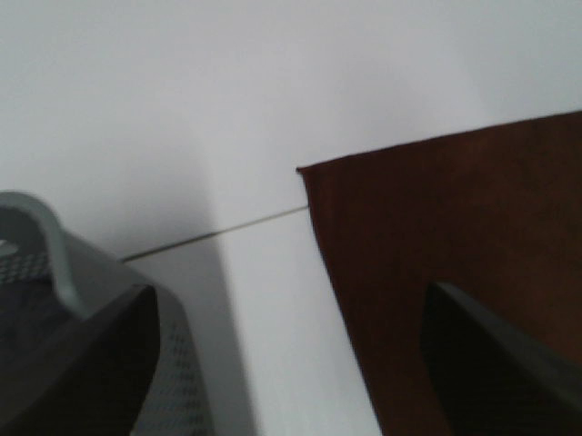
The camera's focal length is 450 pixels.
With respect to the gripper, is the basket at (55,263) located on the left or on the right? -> Left, I think.
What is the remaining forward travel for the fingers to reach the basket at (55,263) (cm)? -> Looks like 10.1cm.
